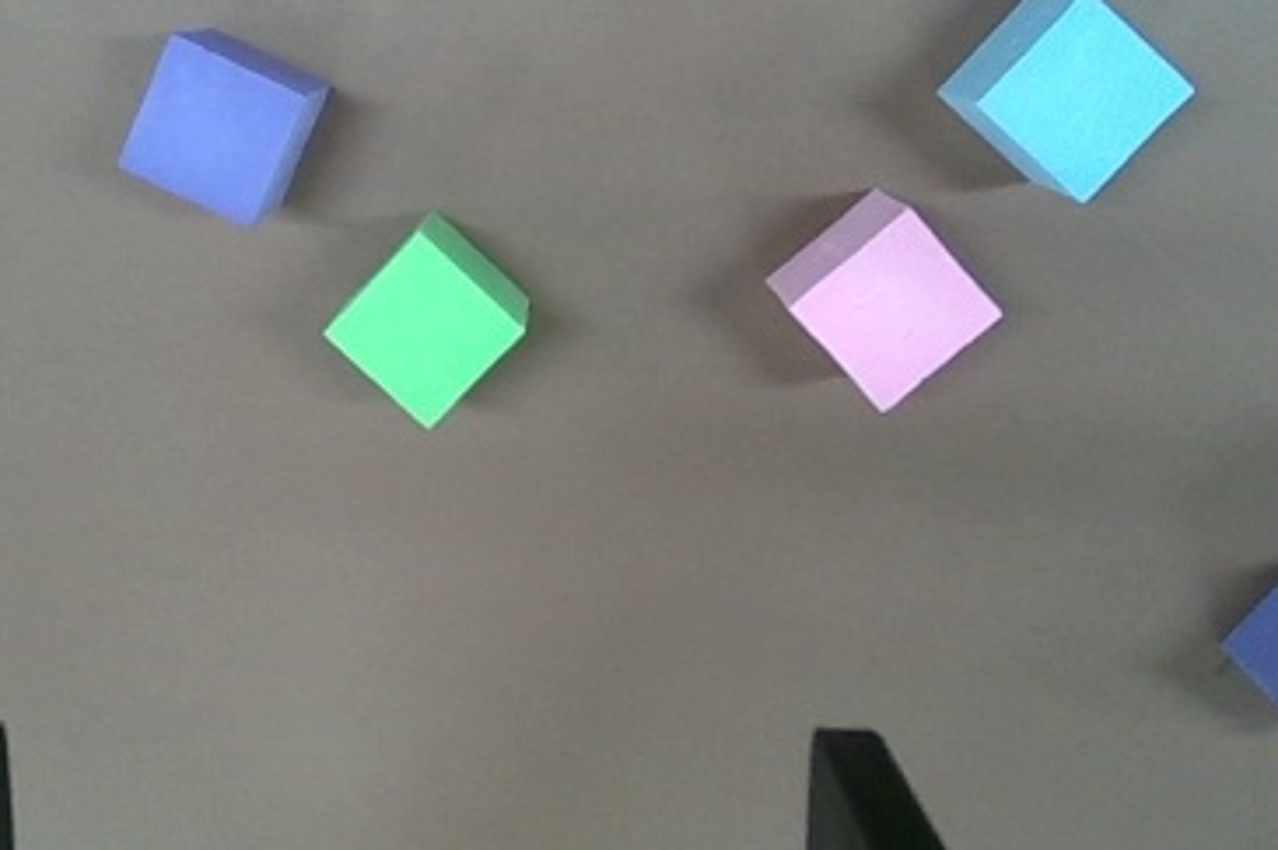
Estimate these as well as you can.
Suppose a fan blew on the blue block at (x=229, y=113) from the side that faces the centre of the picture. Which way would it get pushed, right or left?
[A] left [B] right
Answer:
[A] left
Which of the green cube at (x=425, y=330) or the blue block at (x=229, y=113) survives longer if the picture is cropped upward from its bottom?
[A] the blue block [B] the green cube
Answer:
[A] the blue block
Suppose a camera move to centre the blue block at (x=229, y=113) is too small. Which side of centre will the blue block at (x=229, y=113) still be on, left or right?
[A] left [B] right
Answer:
[A] left
